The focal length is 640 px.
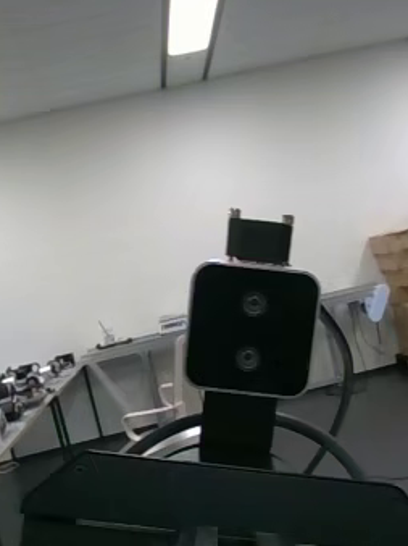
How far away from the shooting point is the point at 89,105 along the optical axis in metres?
5.295

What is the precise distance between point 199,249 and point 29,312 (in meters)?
1.459

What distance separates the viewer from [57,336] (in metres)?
5.134

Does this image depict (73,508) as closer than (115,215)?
Yes

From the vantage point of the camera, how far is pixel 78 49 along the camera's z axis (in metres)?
4.192

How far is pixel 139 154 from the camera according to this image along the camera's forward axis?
5280mm

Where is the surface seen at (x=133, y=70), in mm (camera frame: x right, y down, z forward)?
(-520, -1483, 4796)

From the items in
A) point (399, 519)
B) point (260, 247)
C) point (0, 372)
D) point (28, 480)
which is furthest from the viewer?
point (0, 372)

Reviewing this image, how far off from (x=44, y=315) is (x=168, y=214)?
1.299 metres

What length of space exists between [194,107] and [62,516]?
17.544 ft

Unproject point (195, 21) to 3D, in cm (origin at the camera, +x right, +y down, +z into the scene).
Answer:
(-5.0, -162.5, 424.4)

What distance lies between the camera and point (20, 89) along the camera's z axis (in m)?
4.638

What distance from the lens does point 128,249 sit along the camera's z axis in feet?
17.116

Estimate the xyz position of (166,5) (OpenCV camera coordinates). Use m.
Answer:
(-0.218, -1.582, 3.888)

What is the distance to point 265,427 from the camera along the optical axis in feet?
0.705

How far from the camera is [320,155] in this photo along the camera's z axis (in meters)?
5.343

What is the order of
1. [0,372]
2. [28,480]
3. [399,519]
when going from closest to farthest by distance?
1. [399,519]
2. [28,480]
3. [0,372]

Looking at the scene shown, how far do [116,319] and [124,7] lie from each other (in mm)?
2366

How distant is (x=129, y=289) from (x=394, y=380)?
7.383ft

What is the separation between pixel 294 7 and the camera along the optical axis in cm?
436.6

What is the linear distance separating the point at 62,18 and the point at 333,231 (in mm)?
2685

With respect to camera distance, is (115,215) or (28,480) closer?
(28,480)

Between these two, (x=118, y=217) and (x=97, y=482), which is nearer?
(x=97, y=482)
